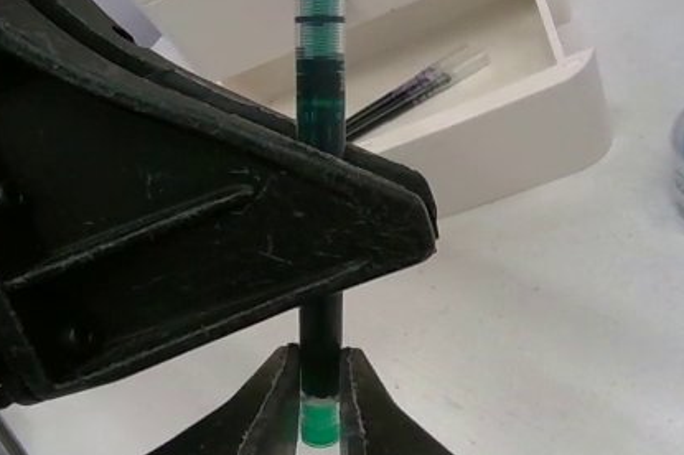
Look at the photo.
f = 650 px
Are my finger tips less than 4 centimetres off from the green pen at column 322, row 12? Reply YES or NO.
NO
